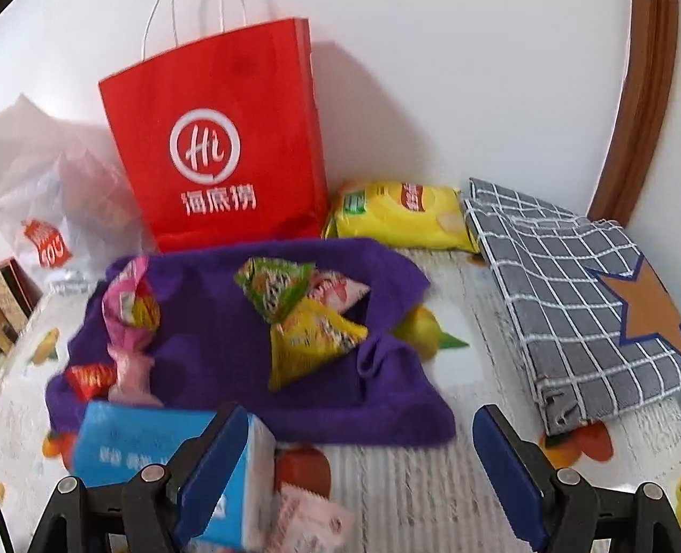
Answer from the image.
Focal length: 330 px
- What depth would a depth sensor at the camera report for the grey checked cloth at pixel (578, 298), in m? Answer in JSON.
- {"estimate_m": 0.290}
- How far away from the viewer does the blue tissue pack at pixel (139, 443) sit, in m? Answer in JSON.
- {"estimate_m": 0.168}
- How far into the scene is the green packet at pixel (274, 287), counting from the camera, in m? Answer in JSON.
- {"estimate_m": 0.306}
